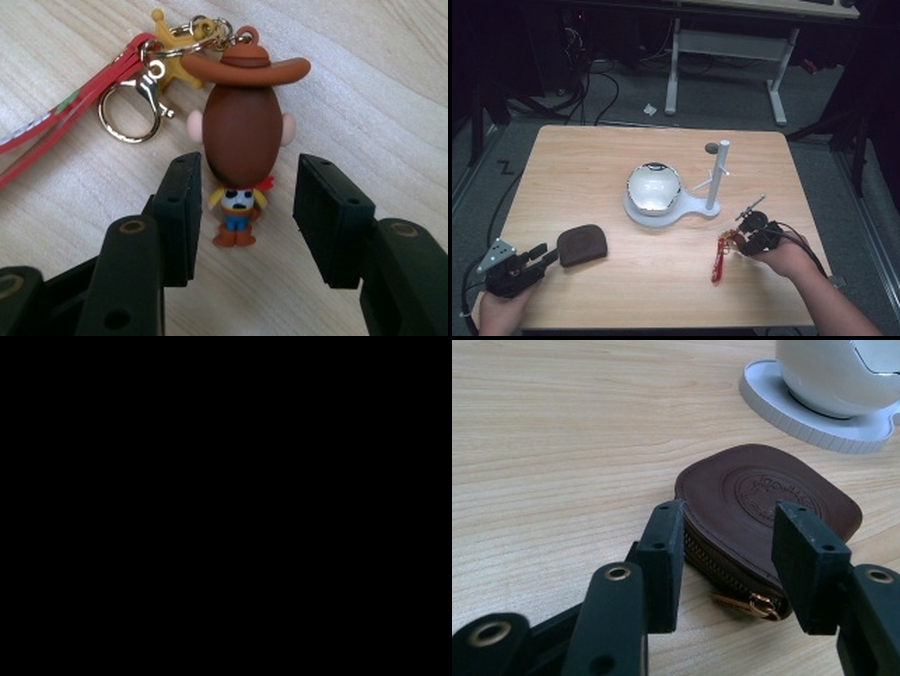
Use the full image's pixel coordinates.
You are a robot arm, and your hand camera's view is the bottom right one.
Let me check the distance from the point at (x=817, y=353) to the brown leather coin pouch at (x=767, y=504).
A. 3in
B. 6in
B
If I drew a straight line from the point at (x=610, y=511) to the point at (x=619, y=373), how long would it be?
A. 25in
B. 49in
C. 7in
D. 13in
C
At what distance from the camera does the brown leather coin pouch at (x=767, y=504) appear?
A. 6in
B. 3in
A
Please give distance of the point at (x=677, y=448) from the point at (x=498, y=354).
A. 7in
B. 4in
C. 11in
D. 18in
A
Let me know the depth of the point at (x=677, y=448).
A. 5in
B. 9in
B
